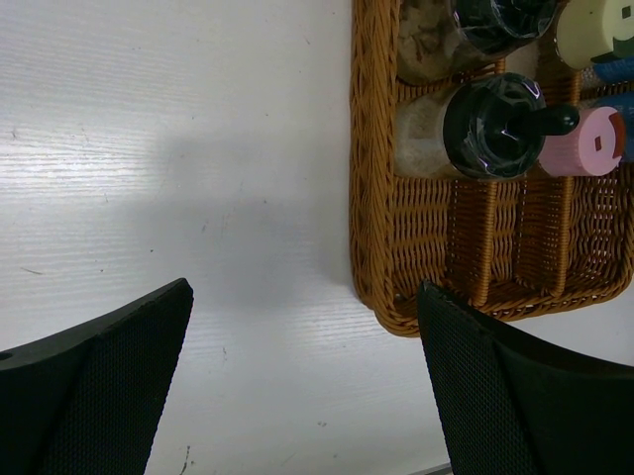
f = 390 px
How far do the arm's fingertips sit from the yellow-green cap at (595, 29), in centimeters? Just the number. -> 26.2
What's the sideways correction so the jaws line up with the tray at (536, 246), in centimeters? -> right: 21.4
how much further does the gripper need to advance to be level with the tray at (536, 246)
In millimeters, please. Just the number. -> 149
